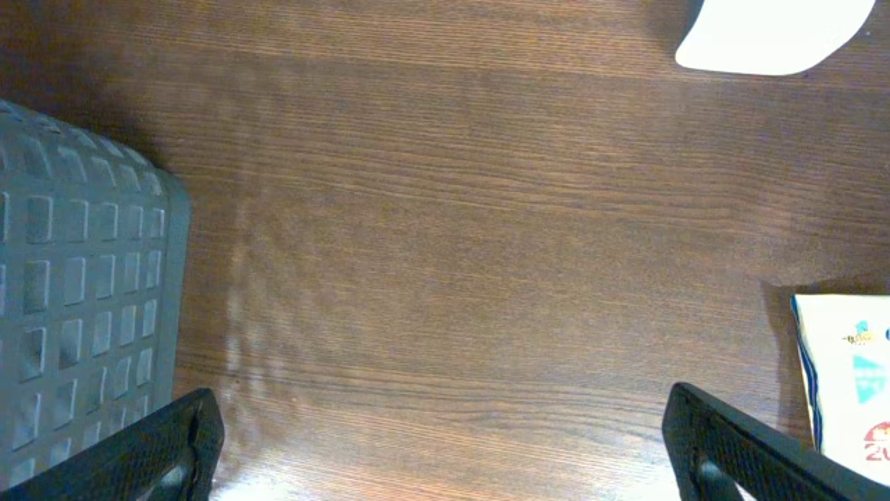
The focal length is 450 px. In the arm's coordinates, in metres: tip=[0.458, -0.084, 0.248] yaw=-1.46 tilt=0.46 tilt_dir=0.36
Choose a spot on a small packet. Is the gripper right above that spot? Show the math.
Small packet: pixel (842, 320)
Going straight down, the gripper lands at: (486, 292)
Offset right in the picture ≈ 0.237 m
Offset up in the picture ≈ -0.012 m
Picture right, in the arm's axes = (cos(yaw), sin(yaw)) = (cos(-1.46), sin(-1.46)) = (0.111, -0.994)
Picture up, in the arm's axes = (-sin(yaw), cos(yaw)) = (0.994, 0.111)
Move = offset right × picture right + offset up × picture up = 0.237 × (0.111, -0.994) + (-0.012) × (0.994, 0.111) = (0.014, -0.237) m
Goal = tip + move = (0.458, -0.084) + (0.014, -0.237) = (0.472, -0.321) m
Length of the move = √(0.014² + (-0.237)²) = 0.237 m
Lined up (within 0.02 m)? 0.237 ≥ 0.02, so no
